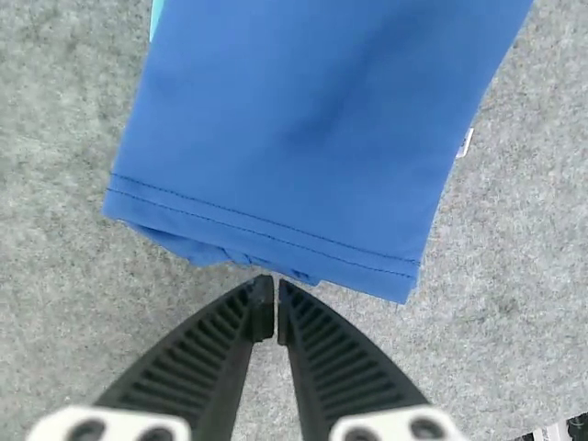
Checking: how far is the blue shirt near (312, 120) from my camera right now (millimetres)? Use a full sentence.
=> From the viewpoint of this photo, the blue shirt near (312, 120) is 185 mm away.
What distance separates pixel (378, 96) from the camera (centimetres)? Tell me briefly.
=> Pixel (378, 96) lies at roughly 18.2 cm from the camera.
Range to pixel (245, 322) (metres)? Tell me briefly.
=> Pixel (245, 322) has a depth from the camera of 0.115 m.
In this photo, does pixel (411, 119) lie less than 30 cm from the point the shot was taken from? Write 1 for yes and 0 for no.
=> 1
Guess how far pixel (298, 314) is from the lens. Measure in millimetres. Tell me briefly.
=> The range from the camera to pixel (298, 314) is 117 mm.
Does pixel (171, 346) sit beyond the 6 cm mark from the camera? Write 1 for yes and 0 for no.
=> 1
